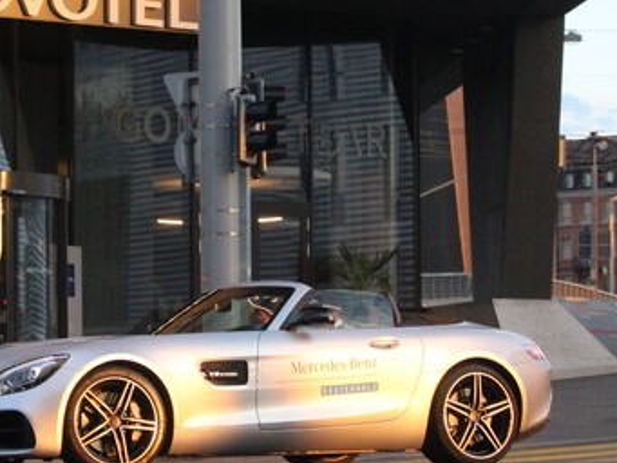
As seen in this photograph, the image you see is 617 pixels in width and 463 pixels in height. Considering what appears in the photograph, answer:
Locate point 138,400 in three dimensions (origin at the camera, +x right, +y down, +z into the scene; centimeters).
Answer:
(-116, 115, 1300)

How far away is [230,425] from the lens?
13.3 meters

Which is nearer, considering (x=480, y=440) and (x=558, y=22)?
(x=480, y=440)

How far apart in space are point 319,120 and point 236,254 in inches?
444

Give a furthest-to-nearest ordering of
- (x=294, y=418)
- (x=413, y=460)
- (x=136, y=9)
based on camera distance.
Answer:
(x=136, y=9), (x=413, y=460), (x=294, y=418)

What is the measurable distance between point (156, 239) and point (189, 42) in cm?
301

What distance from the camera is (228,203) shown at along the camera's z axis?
18081 mm

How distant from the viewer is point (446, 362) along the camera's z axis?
46.1 feet

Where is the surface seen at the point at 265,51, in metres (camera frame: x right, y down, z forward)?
(-0.66, -2.72, 28.93)

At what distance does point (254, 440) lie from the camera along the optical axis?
43.8 ft

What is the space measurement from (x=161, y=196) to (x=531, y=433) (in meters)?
14.1

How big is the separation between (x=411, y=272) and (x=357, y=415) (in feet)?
52.7

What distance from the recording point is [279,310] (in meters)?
13.9

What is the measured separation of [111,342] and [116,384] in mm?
313

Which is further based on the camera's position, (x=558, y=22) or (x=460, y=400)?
(x=558, y=22)

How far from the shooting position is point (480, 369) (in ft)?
46.6

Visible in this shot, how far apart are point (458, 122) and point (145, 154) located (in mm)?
5386

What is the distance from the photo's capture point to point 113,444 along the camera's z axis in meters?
13.0

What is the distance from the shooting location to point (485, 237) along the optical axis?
1176 inches

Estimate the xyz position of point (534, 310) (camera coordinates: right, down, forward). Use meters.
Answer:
(3.48, 1.21, 29.59)

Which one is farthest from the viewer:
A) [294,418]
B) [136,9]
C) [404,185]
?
[404,185]

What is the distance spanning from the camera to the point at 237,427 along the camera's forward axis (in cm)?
1328

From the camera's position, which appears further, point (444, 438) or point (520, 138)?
point (520, 138)
